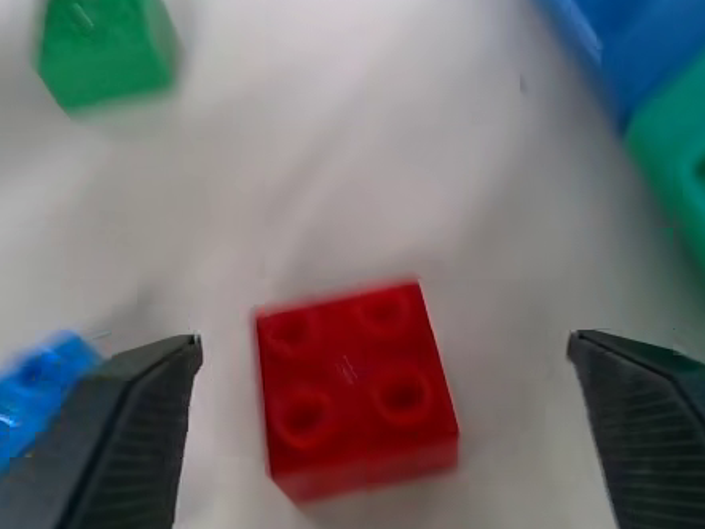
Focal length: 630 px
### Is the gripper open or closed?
It is open.

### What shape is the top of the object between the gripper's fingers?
Its top is roughly square.

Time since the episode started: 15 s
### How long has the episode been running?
15 seconds

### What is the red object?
It is a toy building block with four round studs on top.

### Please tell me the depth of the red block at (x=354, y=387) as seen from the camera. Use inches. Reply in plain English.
Around 4.3 inches.

